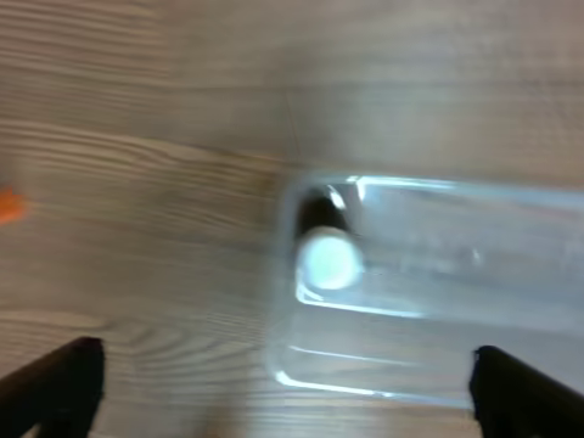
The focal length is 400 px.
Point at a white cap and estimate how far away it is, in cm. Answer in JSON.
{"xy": [329, 253], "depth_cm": 20.2}
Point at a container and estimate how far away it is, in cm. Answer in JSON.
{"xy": [521, 269], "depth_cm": 31.6}
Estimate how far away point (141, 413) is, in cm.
36.5
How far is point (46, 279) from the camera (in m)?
0.34
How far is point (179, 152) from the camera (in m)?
0.31
